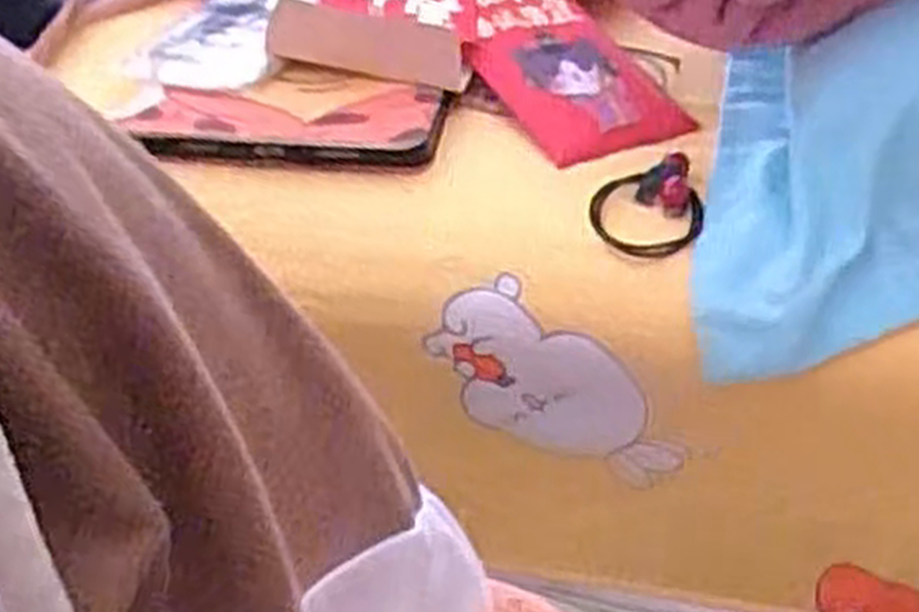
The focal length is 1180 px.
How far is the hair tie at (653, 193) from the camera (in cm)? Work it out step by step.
Endpoints: (599, 238), (698, 191)
Real span ≈ 5.2 cm
Span in the image = √((698 - 599)² + (238 - 191)²) = 110 px
Depth = focal length × real span / span in the image = 1180 × 5.2 / 110 = 55.8 cm
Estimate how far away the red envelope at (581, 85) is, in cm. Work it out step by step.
Endpoints: (467, 47), (697, 127)
Real span ≈ 13.0 cm
Span in the image = √((697 - 467)² + (127 - 47)²) = 244 px
Depth = focal length × real span / span in the image = 1180 × 13.0 / 244 = 62.9 cm
